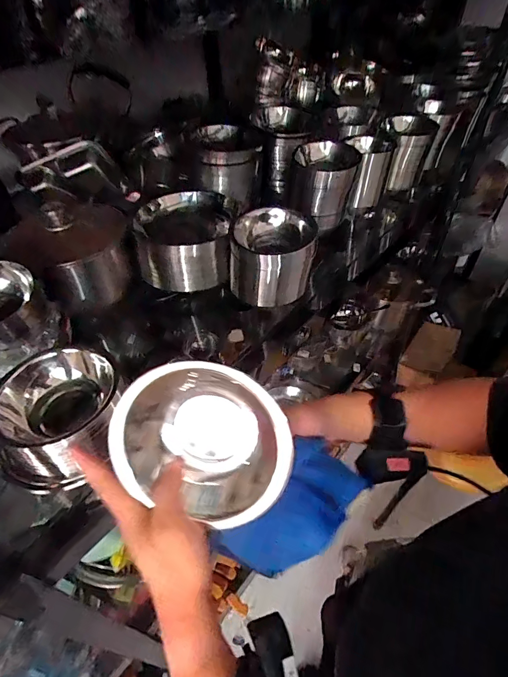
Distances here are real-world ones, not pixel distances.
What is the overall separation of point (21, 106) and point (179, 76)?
585 mm

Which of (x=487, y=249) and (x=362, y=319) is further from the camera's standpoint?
(x=487, y=249)

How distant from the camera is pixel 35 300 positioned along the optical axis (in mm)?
514

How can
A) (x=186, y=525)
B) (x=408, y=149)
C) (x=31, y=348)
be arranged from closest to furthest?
(x=186, y=525) → (x=31, y=348) → (x=408, y=149)

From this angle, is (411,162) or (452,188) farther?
(452,188)

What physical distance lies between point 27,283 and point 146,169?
1.548 feet

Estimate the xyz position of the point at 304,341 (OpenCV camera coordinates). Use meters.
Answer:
(0.147, 0.008, 1.071)

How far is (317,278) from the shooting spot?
1209 millimetres

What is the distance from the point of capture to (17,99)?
807 mm

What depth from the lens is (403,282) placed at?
1.209m

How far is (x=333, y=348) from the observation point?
1183mm

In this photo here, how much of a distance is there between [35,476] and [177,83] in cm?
130.3

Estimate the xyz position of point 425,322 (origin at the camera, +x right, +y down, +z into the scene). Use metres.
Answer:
(0.764, -0.071, 1.647)

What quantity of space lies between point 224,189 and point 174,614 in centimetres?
69.4

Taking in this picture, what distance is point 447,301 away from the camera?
1.639 m

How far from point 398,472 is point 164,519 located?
243 mm

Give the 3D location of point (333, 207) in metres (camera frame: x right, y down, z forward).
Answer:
(0.159, -0.260, 0.736)

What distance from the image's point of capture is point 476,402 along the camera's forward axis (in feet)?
1.363

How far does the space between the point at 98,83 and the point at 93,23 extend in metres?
0.516

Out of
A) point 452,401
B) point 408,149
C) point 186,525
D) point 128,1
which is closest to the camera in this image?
point 186,525

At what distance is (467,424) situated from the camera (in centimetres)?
40.8

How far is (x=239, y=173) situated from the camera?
0.723m

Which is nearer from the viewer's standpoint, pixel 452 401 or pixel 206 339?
pixel 452 401
